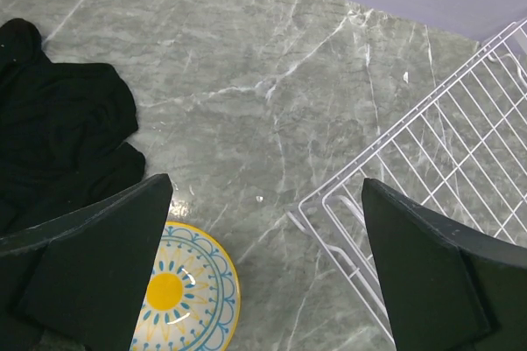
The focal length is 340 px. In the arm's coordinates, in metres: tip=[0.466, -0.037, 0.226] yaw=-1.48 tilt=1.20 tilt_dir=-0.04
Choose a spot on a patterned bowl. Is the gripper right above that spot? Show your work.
Patterned bowl: at (189, 312)
Spot straight below the gripper: (210, 219)
Offset right in the image ≈ -0.014 m
Offset up in the image ≈ -0.082 m
Image right, in the arm's axes = (cos(yaw), sin(yaw)) = (cos(-1.48), sin(-1.48)) = (0.091, -0.996)
Image up, in the arm's axes = (-sin(yaw), cos(yaw)) = (0.996, 0.091)
Move = offset right * image right + offset up * image up = -0.014 * (0.091, -0.996) + (-0.082) * (0.996, 0.091) = (-0.083, 0.006) m
Goal = tip + move = (0.466, -0.037) + (-0.083, 0.006) = (0.383, -0.031) m
Distance to move = sqrt((-0.083)^2 + 0.006^2) = 0.083 m
Lined up (within 0.02 m)? 0.083 >= 0.02, so no
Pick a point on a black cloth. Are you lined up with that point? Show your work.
Black cloth: at (68, 114)
Spot straight below the gripper: (210, 219)
Offset right in the image ≈ -0.131 m
Offset up in the image ≈ 0.082 m
Image right, in the arm's axes = (cos(yaw), sin(yaw)) = (cos(-1.48), sin(-1.48)) = (0.091, -0.996)
Image up, in the arm's axes = (-sin(yaw), cos(yaw)) = (0.996, 0.091)
Move = offset right * image right + offset up * image up = -0.131 * (0.091, -0.996) + 0.082 * (0.996, 0.091) = (0.070, 0.138) m
Goal = tip + move = (0.466, -0.037) + (0.070, 0.138) = (0.536, 0.101) m
Distance to move = sqrt(0.070^2 + 0.138^2) = 0.155 m
Lined up (within 0.02 m)? 0.155 >= 0.02, so no
